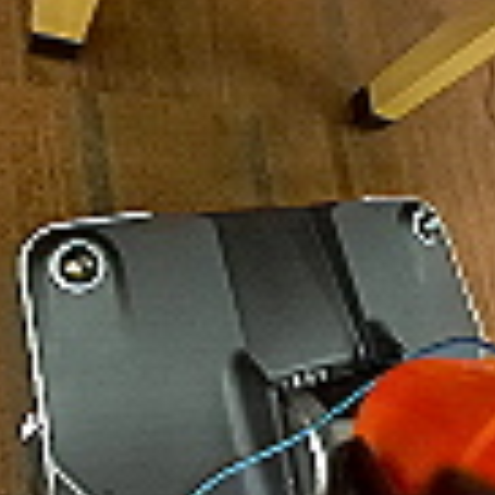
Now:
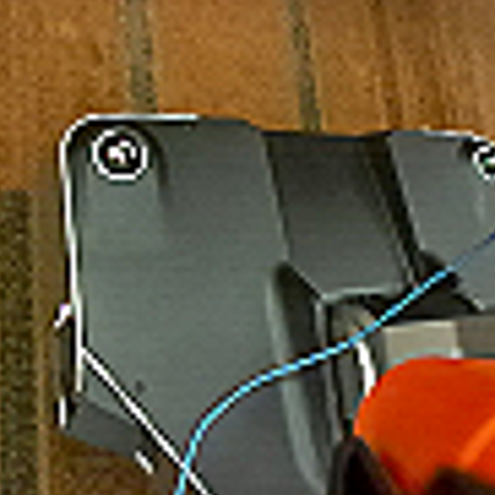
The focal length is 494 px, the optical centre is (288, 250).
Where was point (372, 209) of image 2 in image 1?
[321, 281]
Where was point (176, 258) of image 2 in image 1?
[137, 361]
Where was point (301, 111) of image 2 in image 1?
[251, 170]
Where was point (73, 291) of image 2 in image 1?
[40, 407]
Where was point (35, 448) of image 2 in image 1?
out of view
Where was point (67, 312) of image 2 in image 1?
[33, 427]
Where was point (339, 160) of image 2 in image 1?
[288, 236]
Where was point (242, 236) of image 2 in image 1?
[199, 331]
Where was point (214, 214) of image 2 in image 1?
[172, 313]
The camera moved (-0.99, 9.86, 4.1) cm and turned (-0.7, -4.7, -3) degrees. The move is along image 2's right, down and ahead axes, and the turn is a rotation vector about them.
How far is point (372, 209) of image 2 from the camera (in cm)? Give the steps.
In image 1: (321, 281)
Lens distortion: small
Without the rotation = (321, 281) rotated by (0.7, 4.7, 3) degrees = (360, 278)
Disparity in y = 278 - 209 = 69 px
Pixels from centre = 278 - 250 = 28 px
Depth = (focal length * move down - pixels from centre * move ahead) / disparity = (494 * 9.86 - 28 * 4.1) / 69 = (4870.84 - 114.8) / 69 = 4756.04 / 69 = 68.9 cm
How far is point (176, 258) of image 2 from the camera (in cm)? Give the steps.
In image 1: (137, 361)
Lens distortion: small
Without the rotation = (137, 361) rotated by (0.7, 4.7, 3) degrees = (175, 346)
Disparity in y = 346 - 258 = 88 px
Pixels from centre = 346 - 250 = 96 px
Depth = (focal length * move down - pixels from centre * move ahead) / disparity = (494 * 9.86 - 96 * 4.1) / 88 = (4870.84 - 393.6) / 88 = 4477.24 / 88 = 50.9 cm
